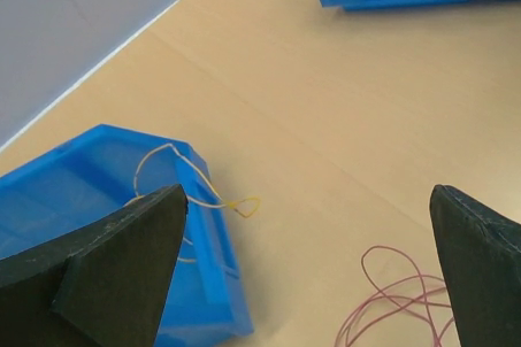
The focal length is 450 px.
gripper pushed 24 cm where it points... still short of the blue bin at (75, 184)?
No.
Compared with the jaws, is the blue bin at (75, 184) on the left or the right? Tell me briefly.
Left, no doubt.
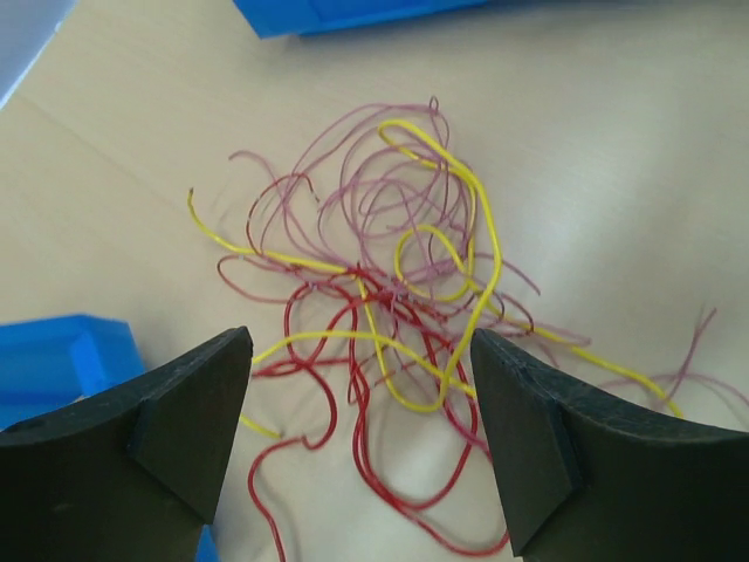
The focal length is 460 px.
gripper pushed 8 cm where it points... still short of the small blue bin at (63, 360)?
No.
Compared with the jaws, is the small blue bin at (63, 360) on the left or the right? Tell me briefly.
Left, no doubt.
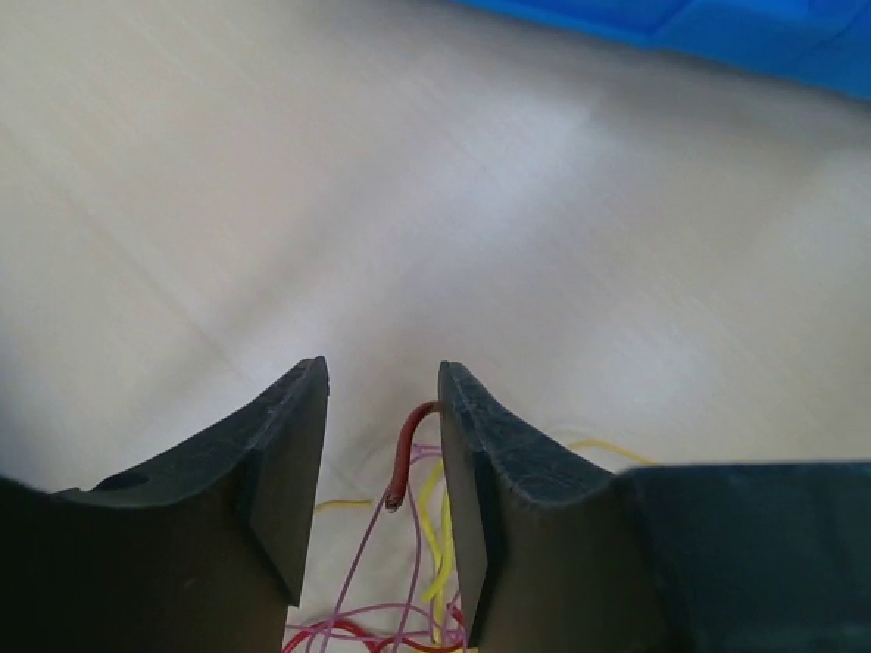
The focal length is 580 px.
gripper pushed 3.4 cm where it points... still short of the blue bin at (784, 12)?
Yes.
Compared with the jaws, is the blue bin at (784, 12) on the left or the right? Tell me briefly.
Right, no doubt.
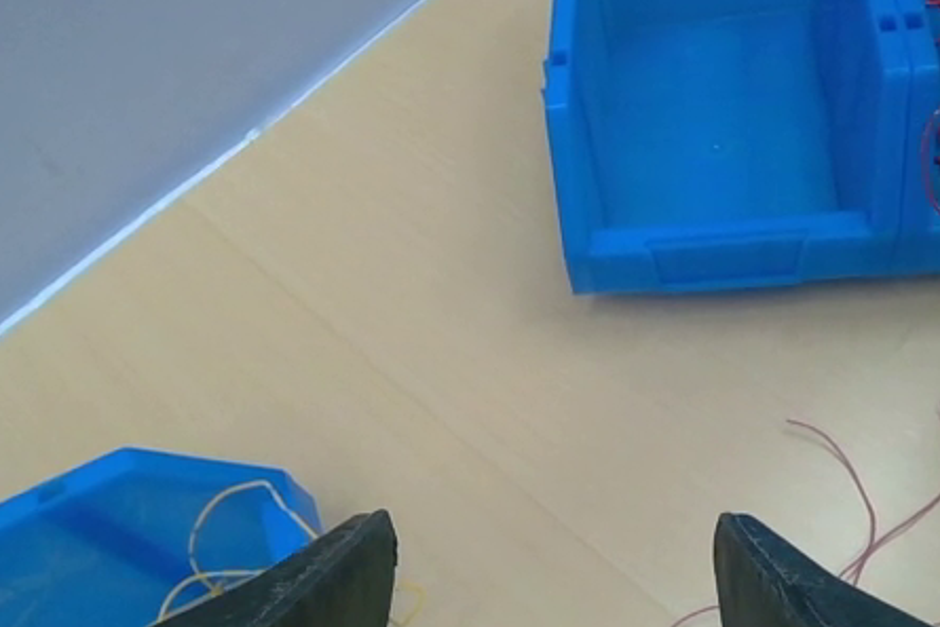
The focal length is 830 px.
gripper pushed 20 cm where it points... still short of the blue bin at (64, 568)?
No.
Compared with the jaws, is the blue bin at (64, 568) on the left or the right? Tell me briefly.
Left, no doubt.
